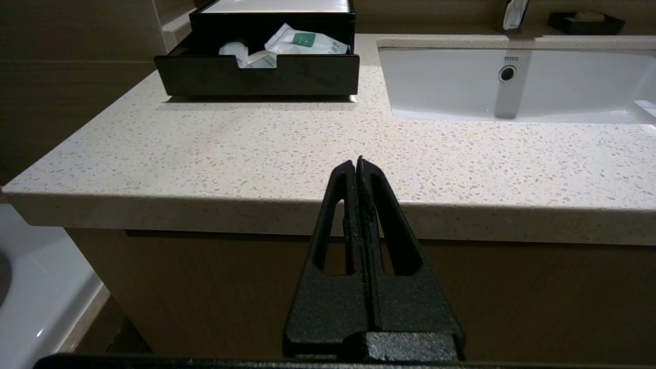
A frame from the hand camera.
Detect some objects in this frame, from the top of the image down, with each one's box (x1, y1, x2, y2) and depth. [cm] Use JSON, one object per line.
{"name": "black drawer box", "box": [155, 11, 359, 96], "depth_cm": 34.9}
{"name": "soap bar", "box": [575, 11, 605, 22], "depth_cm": 61.6}
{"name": "black soap dish", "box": [548, 12, 625, 35], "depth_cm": 60.9}
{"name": "white plastic packet", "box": [264, 24, 348, 54], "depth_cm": 40.5}
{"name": "white plastic packet", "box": [219, 42, 277, 69], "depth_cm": 38.0}
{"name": "white sink", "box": [379, 48, 656, 124], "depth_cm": 62.5}
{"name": "white bathtub", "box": [0, 204, 101, 369], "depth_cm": 44.5}

